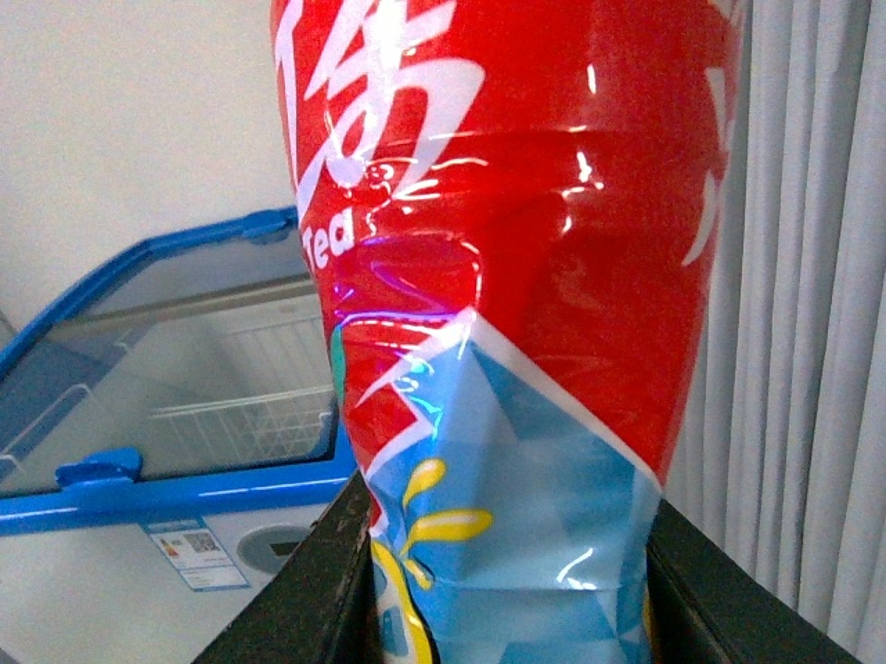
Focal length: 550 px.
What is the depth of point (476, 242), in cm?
6.1
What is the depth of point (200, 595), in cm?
58.0
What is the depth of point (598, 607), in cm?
6.4
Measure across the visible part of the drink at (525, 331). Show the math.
Physical size ≈ 4.7 cm
Edge pixels: (324, 331), (699, 331)
Size in the image = 699 − 324 = 375 px
